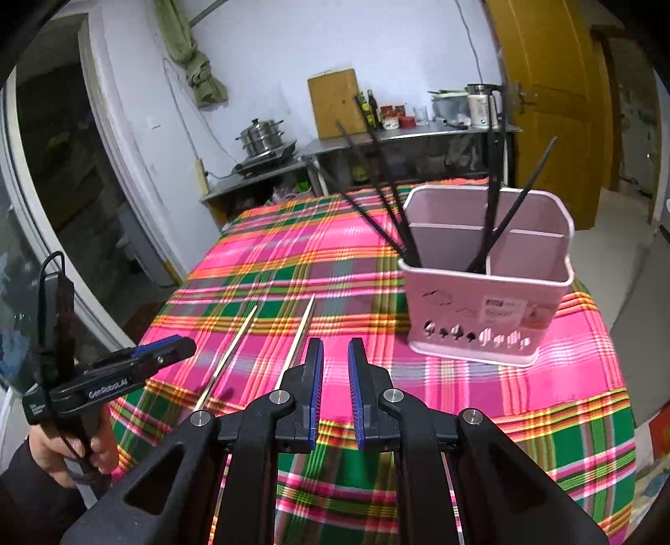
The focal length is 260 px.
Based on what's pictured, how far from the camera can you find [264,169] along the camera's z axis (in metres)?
1.286

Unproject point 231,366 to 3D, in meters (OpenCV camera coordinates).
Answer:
(-0.133, 0.111, 0.307)

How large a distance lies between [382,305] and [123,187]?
5.076 feet

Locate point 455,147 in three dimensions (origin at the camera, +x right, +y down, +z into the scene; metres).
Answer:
(0.733, -0.799, 1.270)

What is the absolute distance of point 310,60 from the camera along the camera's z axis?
1.165m

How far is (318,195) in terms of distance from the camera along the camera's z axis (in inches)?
51.79

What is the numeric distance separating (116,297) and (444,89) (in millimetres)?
3726

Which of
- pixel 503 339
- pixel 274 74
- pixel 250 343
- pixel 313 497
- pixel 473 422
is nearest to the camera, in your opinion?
pixel 473 422

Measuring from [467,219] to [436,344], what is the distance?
0.420 feet

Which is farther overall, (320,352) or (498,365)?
(498,365)

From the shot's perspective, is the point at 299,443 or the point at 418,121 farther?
the point at 418,121

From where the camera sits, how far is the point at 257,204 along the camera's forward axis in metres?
1.501

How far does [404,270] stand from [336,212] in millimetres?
402

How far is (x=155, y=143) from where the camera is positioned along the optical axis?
998 mm

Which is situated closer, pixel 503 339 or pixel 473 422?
pixel 473 422

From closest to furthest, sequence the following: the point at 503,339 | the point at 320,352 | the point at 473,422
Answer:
the point at 473,422
the point at 320,352
the point at 503,339

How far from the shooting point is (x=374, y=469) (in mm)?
173

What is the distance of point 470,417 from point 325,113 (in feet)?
5.561

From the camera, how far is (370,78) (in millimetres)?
1198

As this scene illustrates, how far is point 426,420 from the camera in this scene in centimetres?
6.6

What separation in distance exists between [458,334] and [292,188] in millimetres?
1304

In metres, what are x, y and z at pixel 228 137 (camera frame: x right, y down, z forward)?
(-0.760, -1.041, 1.551)

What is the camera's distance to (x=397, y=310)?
0.997ft
